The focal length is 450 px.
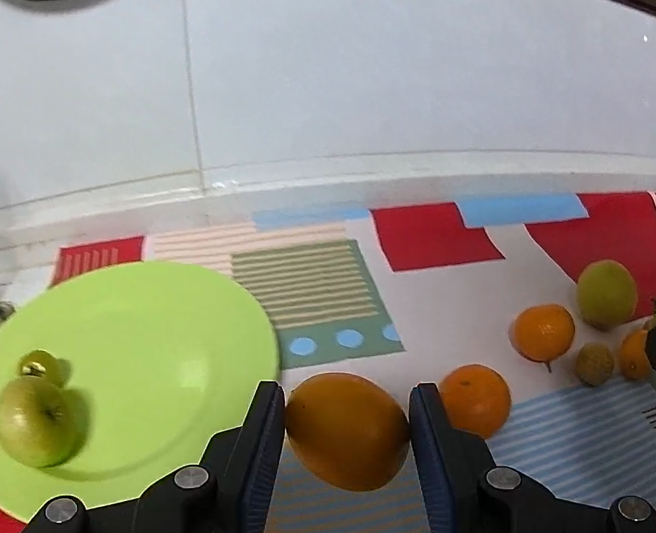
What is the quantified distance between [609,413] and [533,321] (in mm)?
78

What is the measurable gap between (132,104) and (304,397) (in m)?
0.318

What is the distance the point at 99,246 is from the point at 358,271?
232mm

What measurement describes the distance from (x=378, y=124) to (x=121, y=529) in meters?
0.378

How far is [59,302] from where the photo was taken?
0.295 metres

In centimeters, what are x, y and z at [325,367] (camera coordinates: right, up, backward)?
(-0.2, -6.2, -26.8)

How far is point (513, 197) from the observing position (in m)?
0.431

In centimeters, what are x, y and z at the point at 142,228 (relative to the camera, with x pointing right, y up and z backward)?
(-16.9, 3.6, -37.9)

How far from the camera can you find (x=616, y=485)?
0.182 meters

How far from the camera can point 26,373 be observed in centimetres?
22.2

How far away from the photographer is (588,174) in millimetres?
440

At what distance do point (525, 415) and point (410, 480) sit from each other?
8.1cm

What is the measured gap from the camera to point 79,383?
24.5 cm

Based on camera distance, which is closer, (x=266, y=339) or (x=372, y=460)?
(x=372, y=460)

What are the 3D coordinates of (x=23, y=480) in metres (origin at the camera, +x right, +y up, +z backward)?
(-0.162, -0.110, -0.174)

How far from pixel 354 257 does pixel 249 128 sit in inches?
5.64

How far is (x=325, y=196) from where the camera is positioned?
402mm

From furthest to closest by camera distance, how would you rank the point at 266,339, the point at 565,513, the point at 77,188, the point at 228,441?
the point at 77,188, the point at 266,339, the point at 228,441, the point at 565,513

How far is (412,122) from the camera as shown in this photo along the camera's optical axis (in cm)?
39.3

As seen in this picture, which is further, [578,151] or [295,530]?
[578,151]

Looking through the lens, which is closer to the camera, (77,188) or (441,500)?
(441,500)

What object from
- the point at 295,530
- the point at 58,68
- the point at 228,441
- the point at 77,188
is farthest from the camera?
the point at 77,188

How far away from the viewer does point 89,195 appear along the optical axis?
367mm
